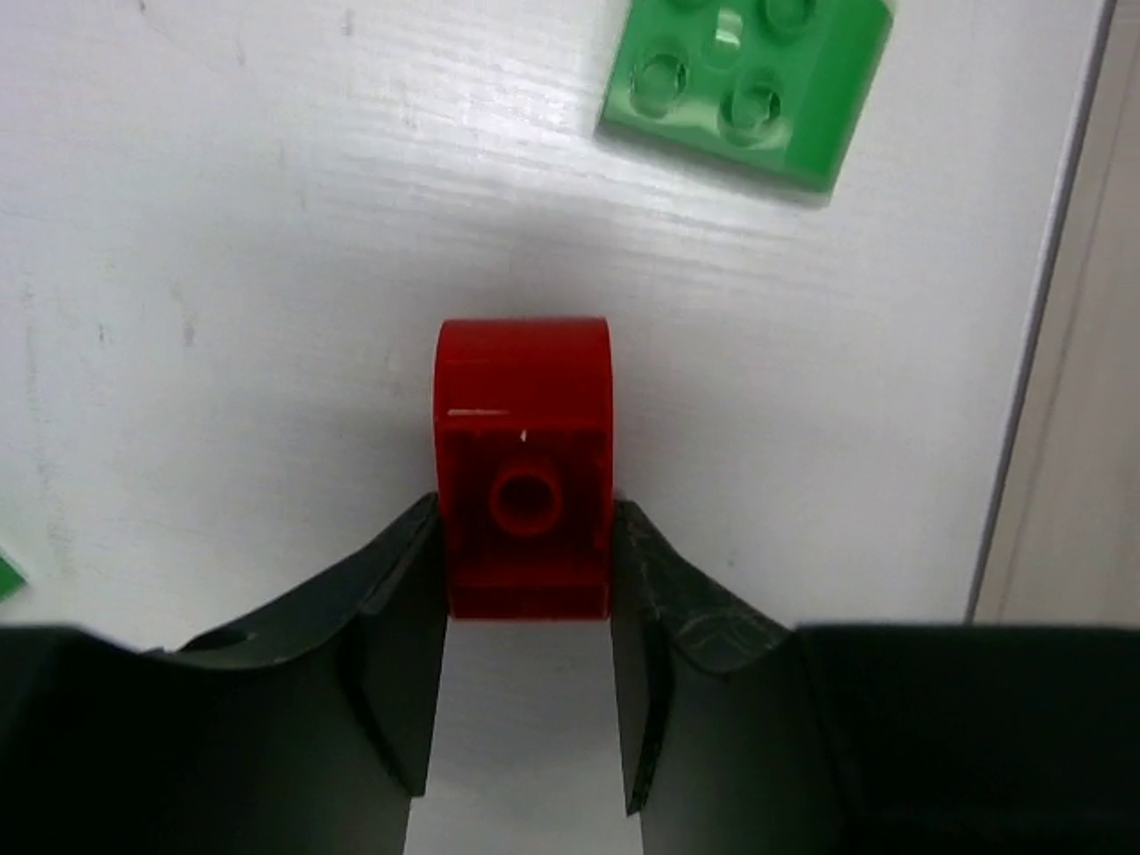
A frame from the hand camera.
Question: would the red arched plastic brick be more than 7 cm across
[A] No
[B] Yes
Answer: [A] No

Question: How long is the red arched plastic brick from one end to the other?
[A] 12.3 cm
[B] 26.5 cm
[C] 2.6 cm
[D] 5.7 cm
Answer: [D] 5.7 cm

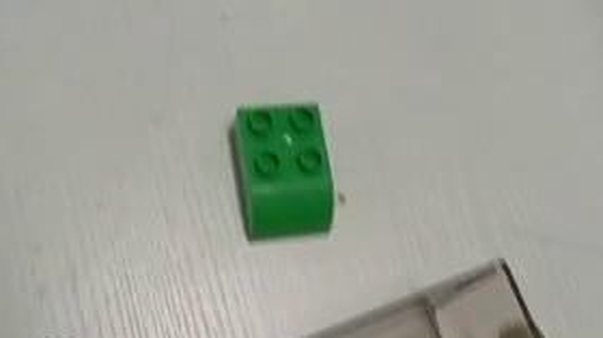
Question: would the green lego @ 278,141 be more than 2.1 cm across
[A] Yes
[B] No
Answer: [A] Yes

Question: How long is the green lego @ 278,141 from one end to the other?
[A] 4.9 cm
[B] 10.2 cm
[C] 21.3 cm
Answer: [A] 4.9 cm

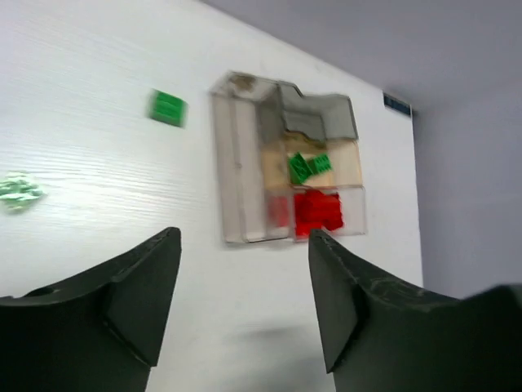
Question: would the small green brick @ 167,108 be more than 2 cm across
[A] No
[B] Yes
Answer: [B] Yes

